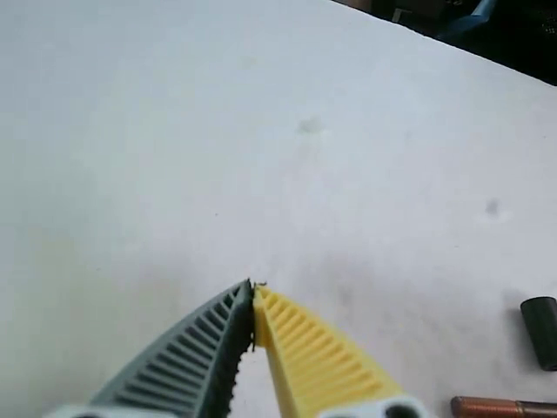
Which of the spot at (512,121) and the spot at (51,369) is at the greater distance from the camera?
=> The spot at (512,121).
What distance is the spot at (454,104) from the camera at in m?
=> 0.336 m.
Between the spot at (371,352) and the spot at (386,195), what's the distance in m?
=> 0.108 m.
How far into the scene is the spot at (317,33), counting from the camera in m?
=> 0.387 m.
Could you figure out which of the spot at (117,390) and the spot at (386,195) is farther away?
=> The spot at (386,195).
